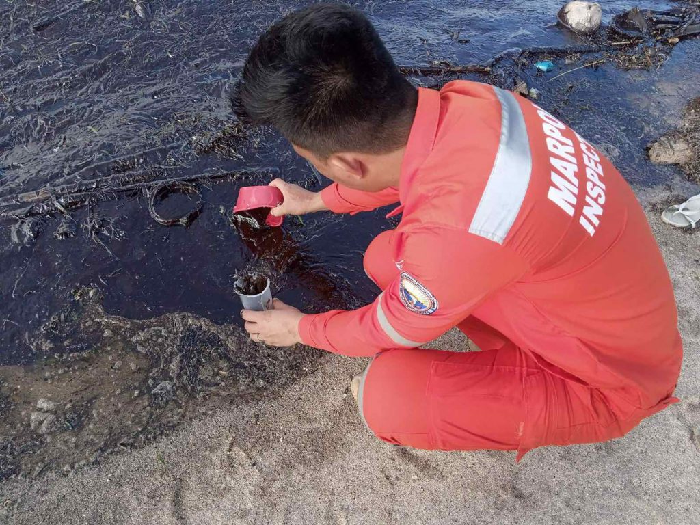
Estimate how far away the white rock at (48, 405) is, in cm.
202.3
